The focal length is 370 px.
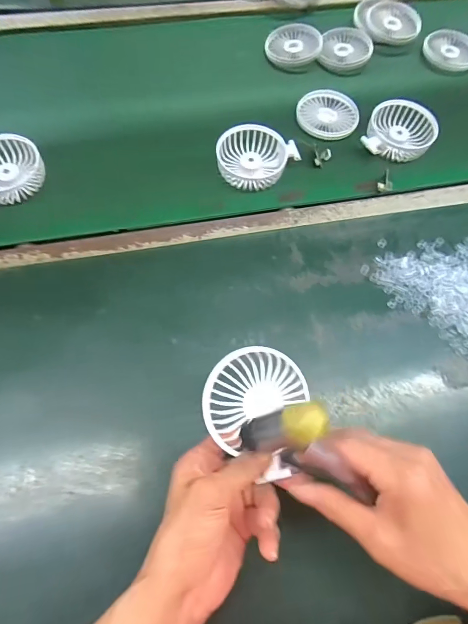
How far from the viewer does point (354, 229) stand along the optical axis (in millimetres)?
451

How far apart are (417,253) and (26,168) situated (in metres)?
0.484

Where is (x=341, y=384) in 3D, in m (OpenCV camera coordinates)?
(0.111, 0.075, 0.384)

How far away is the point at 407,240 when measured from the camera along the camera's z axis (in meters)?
0.449

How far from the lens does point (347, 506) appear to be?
9.68 inches

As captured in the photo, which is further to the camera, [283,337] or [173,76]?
[173,76]

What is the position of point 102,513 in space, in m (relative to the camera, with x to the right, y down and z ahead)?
(-0.118, 0.180, 0.334)

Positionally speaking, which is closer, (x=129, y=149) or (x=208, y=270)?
(x=208, y=270)

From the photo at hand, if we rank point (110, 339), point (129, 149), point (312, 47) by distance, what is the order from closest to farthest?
point (110, 339) < point (312, 47) < point (129, 149)

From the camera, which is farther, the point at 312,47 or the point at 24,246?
the point at 312,47

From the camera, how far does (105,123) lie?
2.681 feet

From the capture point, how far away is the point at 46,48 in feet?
2.200

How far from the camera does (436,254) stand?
438 mm

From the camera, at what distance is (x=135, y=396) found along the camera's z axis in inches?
14.85

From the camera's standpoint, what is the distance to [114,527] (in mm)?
332

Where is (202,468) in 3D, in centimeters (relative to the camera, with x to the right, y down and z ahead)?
(-2.3, 11.8, 28.2)

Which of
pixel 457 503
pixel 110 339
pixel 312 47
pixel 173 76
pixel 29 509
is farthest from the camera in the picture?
pixel 173 76

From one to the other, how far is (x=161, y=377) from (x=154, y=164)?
2.307 ft

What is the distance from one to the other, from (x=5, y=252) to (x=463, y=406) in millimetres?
527

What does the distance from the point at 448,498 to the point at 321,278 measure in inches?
9.86

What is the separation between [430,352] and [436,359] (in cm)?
1.0

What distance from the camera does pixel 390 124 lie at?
51.1 centimetres

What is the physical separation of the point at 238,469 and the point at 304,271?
237 mm
